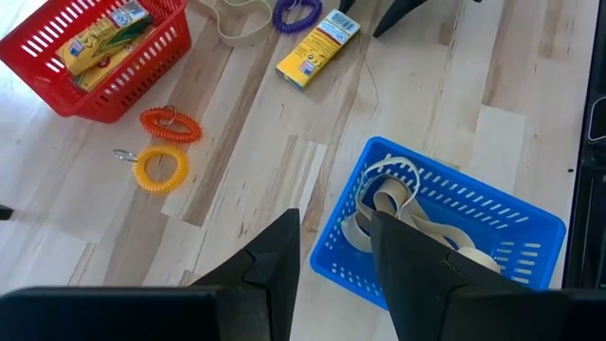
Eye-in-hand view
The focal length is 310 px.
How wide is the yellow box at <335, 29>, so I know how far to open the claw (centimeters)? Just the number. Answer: 3.6
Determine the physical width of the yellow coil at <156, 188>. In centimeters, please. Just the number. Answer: 5.4
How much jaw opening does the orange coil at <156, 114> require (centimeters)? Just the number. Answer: 3.3
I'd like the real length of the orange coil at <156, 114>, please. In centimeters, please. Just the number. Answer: 6.3
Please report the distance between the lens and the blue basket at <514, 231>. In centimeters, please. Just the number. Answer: 24.9
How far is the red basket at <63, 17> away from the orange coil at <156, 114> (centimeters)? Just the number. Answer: 13.6
